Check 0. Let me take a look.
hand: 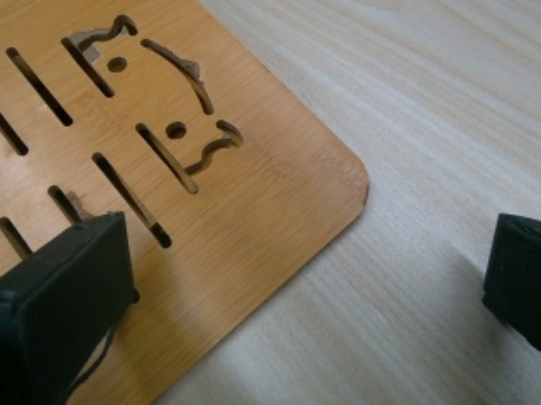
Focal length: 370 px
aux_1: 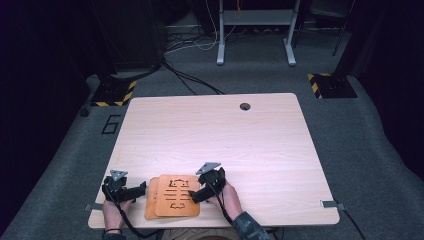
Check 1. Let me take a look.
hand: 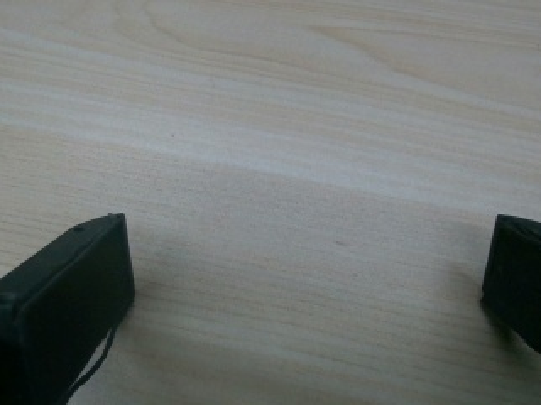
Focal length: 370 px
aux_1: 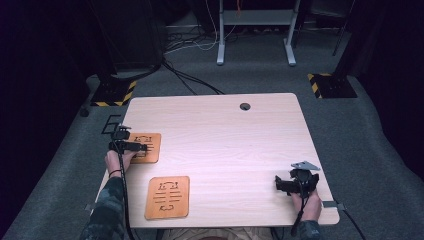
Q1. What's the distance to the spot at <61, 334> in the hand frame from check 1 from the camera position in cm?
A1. The image puts the spot at <61, 334> in the hand frame from check 1 at a depth of 6.1 centimeters.

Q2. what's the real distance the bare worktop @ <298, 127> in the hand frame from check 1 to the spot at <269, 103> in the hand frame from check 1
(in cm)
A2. In the real scene, the bare worktop @ <298, 127> in the hand frame from check 1 and the spot at <269, 103> in the hand frame from check 1 are separated by 1.4 centimeters, point to point.

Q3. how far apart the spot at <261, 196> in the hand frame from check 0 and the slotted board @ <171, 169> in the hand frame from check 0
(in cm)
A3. Taking depth into account, the spot at <261, 196> in the hand frame from check 0 and the slotted board @ <171, 169> in the hand frame from check 0 are 2.8 centimeters apart.

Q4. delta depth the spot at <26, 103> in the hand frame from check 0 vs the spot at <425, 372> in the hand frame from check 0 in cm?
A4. From the viewpoint, the spot at <26, 103> in the hand frame from check 0 is farther than the spot at <425, 372> in the hand frame from check 0 by approximately 2.5 centimeters.

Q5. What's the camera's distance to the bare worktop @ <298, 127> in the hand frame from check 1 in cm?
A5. Seen from the camera, the bare worktop @ <298, 127> in the hand frame from check 1 lies at a depth of 12.5 centimeters.

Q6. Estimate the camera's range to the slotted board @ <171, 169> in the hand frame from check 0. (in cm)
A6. Relative to the camera, the slotted board @ <171, 169> in the hand frame from check 0 sits at a depth of 10.9 centimeters.

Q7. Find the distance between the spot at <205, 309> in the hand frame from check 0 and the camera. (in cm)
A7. The z-distance from the camera to the spot at <205, 309> in the hand frame from check 0 is 9.7 centimeters.

